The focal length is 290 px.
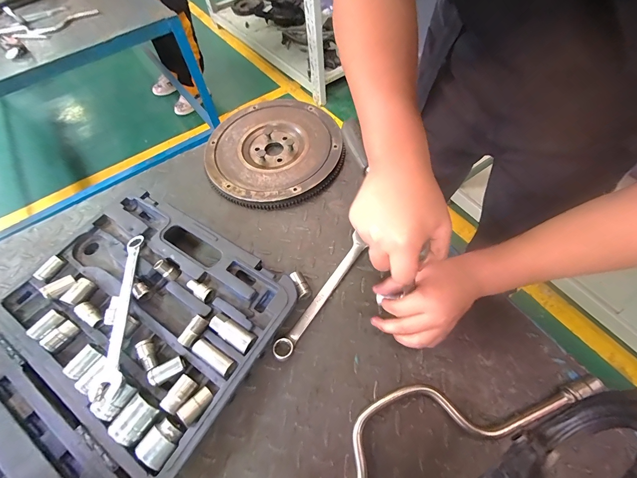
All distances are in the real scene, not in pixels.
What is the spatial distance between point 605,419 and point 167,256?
51.5 cm

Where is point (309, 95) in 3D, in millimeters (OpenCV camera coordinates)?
(-56, -927, 1869)

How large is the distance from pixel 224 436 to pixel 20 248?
50.2 cm

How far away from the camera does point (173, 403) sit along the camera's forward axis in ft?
1.113

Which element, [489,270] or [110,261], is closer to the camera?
[489,270]

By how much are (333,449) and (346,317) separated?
0.157 m

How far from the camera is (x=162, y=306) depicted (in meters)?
0.432

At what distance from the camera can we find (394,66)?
30.2 cm

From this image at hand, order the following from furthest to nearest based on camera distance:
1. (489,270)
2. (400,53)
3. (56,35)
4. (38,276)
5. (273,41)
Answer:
1. (273,41)
2. (56,35)
3. (38,276)
4. (489,270)
5. (400,53)

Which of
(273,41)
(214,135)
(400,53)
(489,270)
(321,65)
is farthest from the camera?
(273,41)

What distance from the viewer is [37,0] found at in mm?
1125

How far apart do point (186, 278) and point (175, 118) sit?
1.740 m

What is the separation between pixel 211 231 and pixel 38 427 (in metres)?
0.321

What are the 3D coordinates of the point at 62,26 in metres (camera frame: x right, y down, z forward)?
(-0.876, -0.727, 0.991)

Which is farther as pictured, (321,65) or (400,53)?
(321,65)

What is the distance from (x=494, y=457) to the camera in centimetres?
31.8

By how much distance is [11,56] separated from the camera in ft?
2.898

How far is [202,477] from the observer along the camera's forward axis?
33.7 cm

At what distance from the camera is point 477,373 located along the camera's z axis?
1.196 feet

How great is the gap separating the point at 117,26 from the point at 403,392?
4.560ft

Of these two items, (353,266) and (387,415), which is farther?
(353,266)

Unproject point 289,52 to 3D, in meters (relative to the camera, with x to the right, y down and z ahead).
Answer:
(-0.190, -1.221, 1.898)

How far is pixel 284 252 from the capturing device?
18.85 inches
